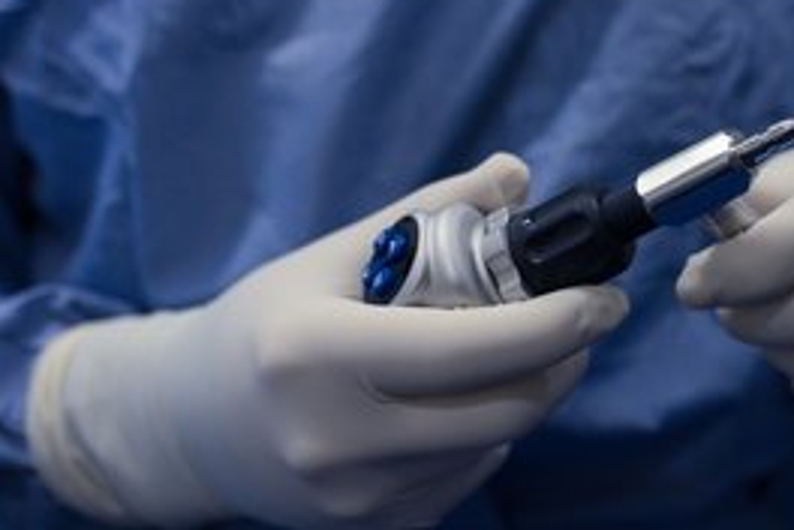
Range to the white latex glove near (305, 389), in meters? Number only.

0.676

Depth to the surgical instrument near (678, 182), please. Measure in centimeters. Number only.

63.3

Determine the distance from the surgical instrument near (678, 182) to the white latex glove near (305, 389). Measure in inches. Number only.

5.2

